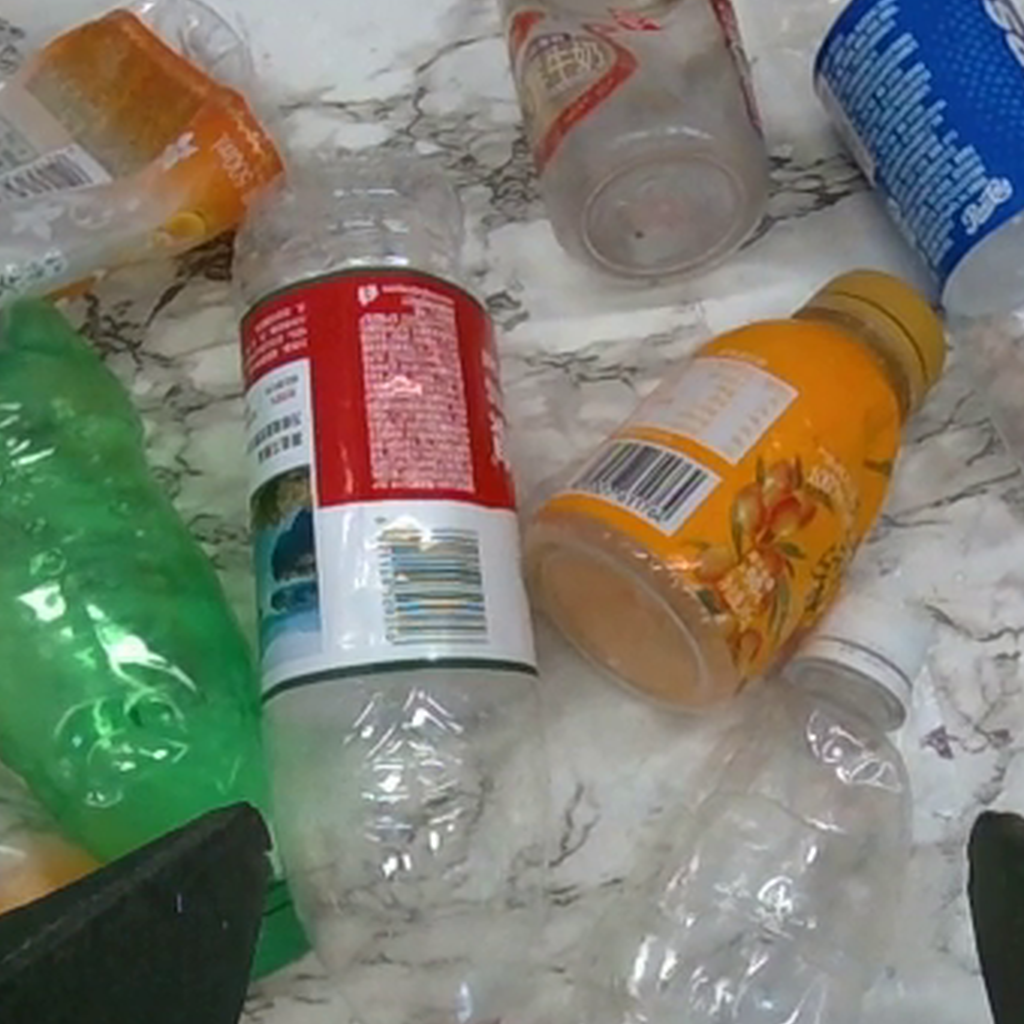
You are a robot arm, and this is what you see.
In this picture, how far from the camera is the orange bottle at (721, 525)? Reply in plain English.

It's about 10.0 inches away.

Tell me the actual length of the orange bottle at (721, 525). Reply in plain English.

Best guess, 4.9 inches.

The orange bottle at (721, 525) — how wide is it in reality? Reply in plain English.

My estimate is 2.4 inches.

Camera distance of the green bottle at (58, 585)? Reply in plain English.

About 9.7 inches.

